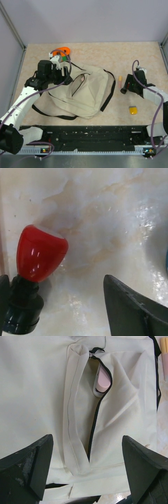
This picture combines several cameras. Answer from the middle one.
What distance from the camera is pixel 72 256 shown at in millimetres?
173

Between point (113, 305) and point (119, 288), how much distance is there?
0.016m

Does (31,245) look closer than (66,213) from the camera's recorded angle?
Yes

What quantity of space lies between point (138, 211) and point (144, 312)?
96 millimetres

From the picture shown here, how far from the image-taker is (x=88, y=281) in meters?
0.176

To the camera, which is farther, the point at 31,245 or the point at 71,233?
the point at 71,233

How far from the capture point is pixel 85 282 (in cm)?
17.6

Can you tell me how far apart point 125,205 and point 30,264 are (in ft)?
0.272

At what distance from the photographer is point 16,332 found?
0.485 feet

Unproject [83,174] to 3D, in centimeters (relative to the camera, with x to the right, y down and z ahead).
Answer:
(-0.1, -5.9, 16.0)

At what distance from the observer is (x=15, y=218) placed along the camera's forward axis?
17.0 centimetres

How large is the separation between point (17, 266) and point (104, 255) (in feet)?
0.222

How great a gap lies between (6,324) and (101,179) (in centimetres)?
12.7

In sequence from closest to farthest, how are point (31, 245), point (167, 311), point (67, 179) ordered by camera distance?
1. point (167, 311)
2. point (31, 245)
3. point (67, 179)

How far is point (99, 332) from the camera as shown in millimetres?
184

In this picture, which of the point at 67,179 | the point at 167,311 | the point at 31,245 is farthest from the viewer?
the point at 67,179

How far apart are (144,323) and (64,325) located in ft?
0.378

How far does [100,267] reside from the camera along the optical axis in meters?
0.173

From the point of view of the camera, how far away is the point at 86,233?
169 mm

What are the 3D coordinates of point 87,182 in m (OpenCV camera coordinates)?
(0.003, -0.053, 0.161)

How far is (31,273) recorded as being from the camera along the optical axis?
0.146 metres

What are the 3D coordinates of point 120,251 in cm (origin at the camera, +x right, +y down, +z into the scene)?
(2.8, 0.0, 17.0)

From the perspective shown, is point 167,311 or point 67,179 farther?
point 67,179
